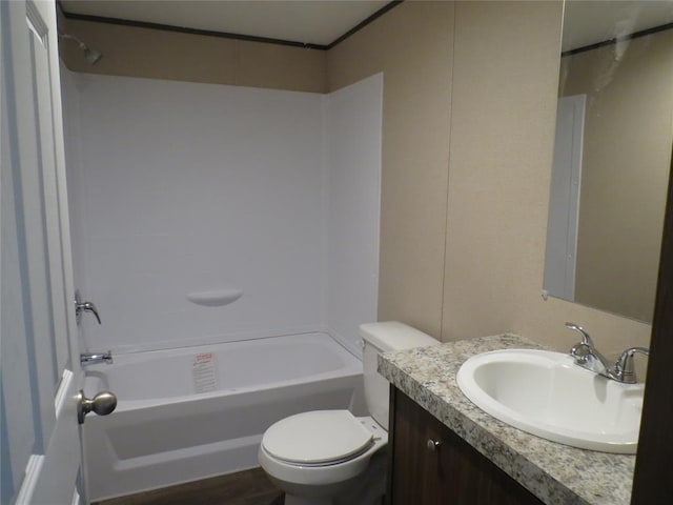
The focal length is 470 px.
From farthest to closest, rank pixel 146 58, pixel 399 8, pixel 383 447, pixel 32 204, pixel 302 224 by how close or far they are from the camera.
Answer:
1. pixel 302 224
2. pixel 146 58
3. pixel 399 8
4. pixel 383 447
5. pixel 32 204

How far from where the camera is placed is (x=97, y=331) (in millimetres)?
2854

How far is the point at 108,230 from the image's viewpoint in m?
2.81

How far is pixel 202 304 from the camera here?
3084 mm

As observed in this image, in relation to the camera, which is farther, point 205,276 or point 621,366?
point 205,276

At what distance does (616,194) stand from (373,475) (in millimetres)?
1498

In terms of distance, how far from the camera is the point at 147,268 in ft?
9.59

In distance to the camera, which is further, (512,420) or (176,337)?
(176,337)

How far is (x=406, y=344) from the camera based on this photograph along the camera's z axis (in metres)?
1.98

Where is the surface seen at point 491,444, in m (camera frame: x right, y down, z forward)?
(0.33, 0.41, 1.00)

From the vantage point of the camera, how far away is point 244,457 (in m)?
2.54

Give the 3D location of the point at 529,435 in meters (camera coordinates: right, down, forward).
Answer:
(0.41, 0.39, 1.00)

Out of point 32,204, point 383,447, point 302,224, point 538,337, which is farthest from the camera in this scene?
point 302,224

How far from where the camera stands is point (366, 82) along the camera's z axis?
2.64m

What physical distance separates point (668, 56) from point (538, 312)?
0.81 meters

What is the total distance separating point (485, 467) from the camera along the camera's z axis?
106 cm

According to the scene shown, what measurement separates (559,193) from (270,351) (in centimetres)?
225

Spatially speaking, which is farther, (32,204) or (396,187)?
(396,187)

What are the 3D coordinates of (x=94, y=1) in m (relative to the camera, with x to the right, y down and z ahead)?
(-1.24, -1.29, 2.40)

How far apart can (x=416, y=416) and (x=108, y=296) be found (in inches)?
88.7

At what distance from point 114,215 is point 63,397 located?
2182 mm

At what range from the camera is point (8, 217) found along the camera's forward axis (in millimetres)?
552

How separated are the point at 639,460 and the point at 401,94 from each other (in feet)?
6.75
